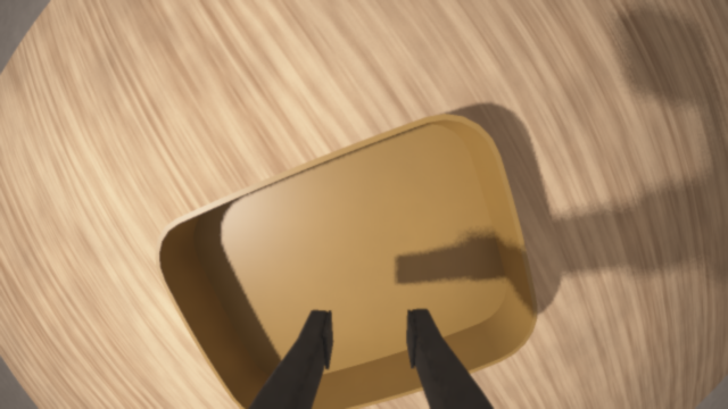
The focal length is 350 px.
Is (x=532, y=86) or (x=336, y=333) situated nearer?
(x=532, y=86)

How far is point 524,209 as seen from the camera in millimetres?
208

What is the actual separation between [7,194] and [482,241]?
0.423m

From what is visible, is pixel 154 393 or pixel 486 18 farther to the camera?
pixel 154 393

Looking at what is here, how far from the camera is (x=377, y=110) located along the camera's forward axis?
0.199 meters

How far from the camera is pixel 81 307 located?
0.751 feet

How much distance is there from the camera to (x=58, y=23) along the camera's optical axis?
18.4 cm

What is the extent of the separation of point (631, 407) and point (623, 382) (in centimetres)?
5.5

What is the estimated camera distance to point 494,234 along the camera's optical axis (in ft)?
0.683

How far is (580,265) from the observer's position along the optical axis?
21.5 centimetres

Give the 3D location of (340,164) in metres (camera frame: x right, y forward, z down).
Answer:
(-0.014, 0.202, -0.024)

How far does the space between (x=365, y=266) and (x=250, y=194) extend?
3.28 inches

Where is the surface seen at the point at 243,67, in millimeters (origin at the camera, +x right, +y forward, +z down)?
(-74, 194, -84)

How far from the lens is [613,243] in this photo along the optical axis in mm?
212

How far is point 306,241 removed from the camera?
210 millimetres

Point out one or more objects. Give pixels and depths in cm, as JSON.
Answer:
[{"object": "tray", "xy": [357, 263], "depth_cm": 21.2}]

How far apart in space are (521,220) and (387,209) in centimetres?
8.9
